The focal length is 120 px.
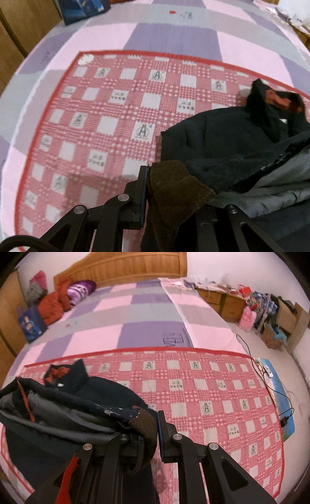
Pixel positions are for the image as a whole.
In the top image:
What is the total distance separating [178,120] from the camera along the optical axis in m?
0.229

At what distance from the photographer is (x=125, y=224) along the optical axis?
59 millimetres

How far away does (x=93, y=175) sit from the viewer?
200 millimetres
